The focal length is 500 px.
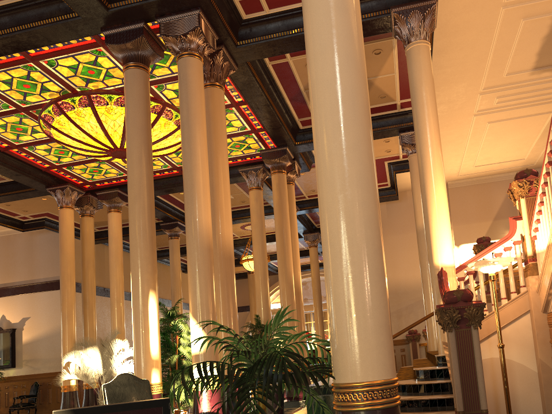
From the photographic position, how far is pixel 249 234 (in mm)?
20598

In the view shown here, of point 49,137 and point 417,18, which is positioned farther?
point 49,137

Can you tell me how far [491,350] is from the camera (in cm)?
623

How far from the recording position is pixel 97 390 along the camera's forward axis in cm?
1277

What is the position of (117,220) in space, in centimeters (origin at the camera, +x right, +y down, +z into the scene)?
(-417, 39, 1380)

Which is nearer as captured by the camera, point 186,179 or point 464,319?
point 464,319

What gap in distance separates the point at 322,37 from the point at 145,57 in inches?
211

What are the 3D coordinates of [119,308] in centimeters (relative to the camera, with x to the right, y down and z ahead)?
(-402, 264, 1308)

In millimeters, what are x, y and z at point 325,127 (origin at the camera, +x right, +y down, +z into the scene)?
(276, -438, 2913)

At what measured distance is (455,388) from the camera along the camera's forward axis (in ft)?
14.9

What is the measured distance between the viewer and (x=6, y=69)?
29.8ft

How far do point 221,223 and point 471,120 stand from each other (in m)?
7.51

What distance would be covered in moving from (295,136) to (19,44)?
5.70 m

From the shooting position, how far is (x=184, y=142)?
717 cm

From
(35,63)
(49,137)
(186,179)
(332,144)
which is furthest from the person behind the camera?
(49,137)

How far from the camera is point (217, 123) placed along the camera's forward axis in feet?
26.5

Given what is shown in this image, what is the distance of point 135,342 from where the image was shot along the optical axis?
658 cm

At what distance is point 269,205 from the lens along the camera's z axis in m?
17.0

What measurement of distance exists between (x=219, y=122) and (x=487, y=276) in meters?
6.46

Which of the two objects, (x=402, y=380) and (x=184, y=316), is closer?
(x=402, y=380)

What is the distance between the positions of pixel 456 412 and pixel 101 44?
744cm

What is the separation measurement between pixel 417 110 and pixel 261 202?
6159mm

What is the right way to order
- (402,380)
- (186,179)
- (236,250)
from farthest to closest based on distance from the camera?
(236,250)
(186,179)
(402,380)
